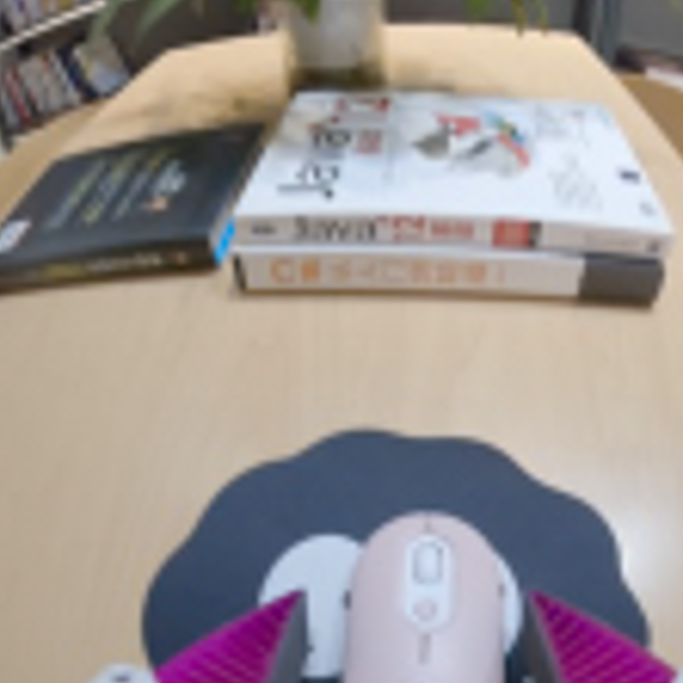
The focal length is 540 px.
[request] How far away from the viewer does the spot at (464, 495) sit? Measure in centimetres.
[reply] approx. 23.4 cm
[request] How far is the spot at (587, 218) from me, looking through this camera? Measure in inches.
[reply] approx. 11.3 in
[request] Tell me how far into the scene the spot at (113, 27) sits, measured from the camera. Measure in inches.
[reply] approx. 68.0 in
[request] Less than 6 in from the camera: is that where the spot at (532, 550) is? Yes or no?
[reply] no
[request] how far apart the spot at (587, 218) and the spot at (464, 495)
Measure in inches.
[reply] approx. 6.9 in
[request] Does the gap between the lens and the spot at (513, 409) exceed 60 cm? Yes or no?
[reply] no
